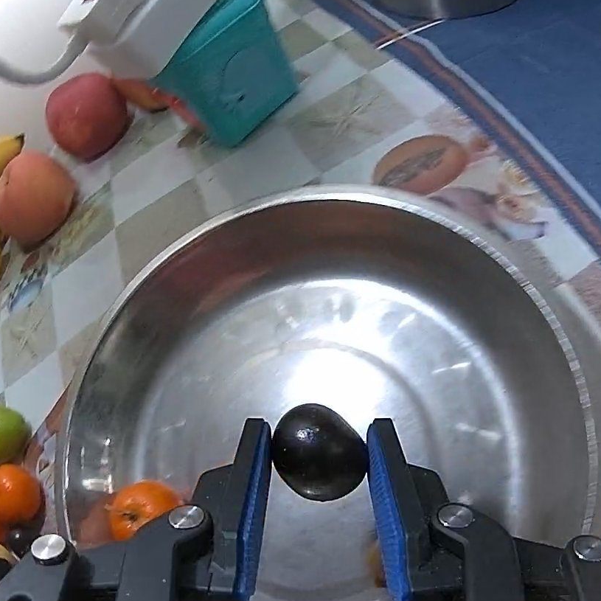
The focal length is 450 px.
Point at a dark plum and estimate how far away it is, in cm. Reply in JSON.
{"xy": [320, 453], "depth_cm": 11.2}
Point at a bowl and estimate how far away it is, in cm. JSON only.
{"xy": [552, 341], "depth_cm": 13.9}
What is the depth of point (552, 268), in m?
0.176
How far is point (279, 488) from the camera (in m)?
0.183
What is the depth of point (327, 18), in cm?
31.2
